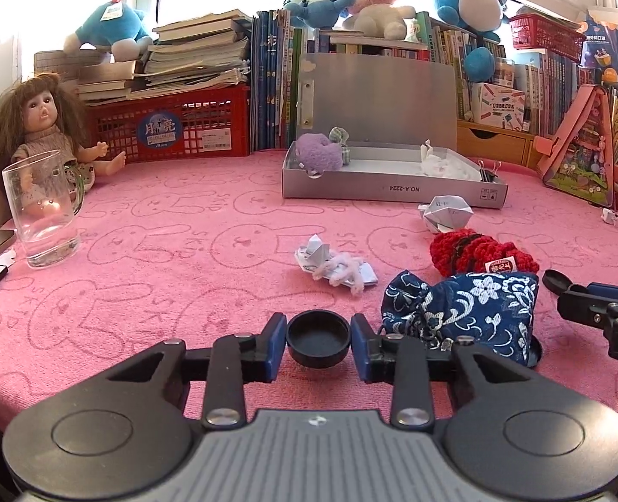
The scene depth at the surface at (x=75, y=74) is 484 mm.
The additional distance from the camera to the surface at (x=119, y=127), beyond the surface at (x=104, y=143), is 148 mm.
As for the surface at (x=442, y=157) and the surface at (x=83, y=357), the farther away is the surface at (x=442, y=157).
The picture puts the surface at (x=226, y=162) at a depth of 553 mm.
